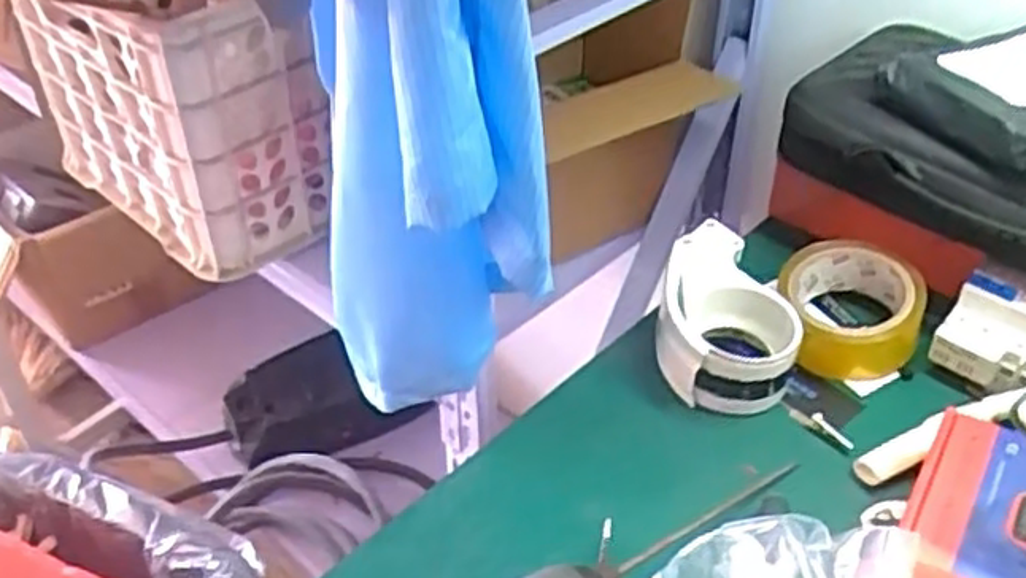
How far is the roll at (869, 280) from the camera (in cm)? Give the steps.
Opposite edges: (778, 289), (927, 289)
Actual size: about 11.0 cm
Size in the image = 927 - 778 = 149 px
Focal length: about 1010 px
Depth = focal length * actual size / size in the image = 1010 * 11.0 / 149 = 74.6 cm
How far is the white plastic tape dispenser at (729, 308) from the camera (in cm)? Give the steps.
Opposite edges: (722, 222), (722, 414)
Actual size: about 14.0 cm
Size in the image = 414 - 222 = 192 px
Depth = focal length * actual size / size in the image = 1010 * 14.0 / 192 = 73.6 cm
